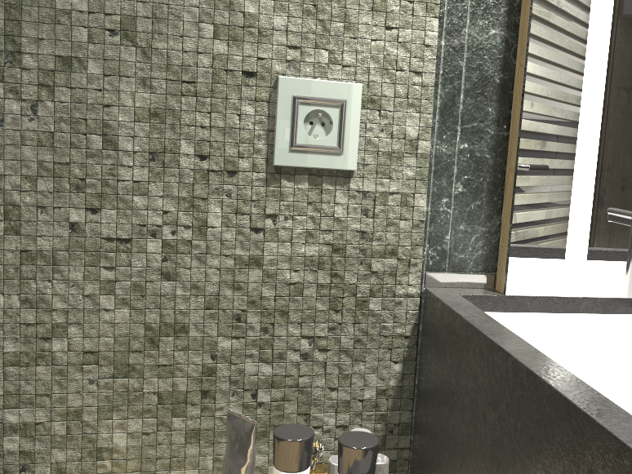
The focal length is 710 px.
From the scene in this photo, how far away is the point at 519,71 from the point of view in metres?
1.06

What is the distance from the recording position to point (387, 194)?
1.08 meters

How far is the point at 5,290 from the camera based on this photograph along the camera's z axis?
1.03 m

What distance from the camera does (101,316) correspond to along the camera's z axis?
106 cm

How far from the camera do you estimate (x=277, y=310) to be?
109 centimetres

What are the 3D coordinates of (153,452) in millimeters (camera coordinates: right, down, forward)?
(-237, 317, 1093)

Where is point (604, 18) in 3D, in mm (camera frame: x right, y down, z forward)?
(439, -334, 1039)

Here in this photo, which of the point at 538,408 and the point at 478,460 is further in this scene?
the point at 478,460

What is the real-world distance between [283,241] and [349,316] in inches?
6.0

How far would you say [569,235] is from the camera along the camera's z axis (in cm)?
108

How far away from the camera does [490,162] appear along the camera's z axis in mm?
1097

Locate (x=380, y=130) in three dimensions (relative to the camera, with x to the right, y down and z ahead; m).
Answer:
(0.10, -0.16, 1.07)

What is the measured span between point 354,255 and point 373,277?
0.05 m

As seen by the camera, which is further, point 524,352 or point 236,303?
point 236,303

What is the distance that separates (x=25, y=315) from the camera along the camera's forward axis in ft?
3.41

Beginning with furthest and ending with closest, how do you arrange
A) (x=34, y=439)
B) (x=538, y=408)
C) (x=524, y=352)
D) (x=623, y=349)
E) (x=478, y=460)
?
1. (x=34, y=439)
2. (x=623, y=349)
3. (x=478, y=460)
4. (x=524, y=352)
5. (x=538, y=408)

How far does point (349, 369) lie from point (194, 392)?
232 mm

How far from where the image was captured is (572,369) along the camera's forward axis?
3.22 ft

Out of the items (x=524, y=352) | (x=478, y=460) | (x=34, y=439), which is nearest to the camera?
(x=524, y=352)

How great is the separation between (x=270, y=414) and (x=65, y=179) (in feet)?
1.49

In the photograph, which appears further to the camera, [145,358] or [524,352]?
[145,358]

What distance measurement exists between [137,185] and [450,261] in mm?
480

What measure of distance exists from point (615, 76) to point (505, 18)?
0.19m
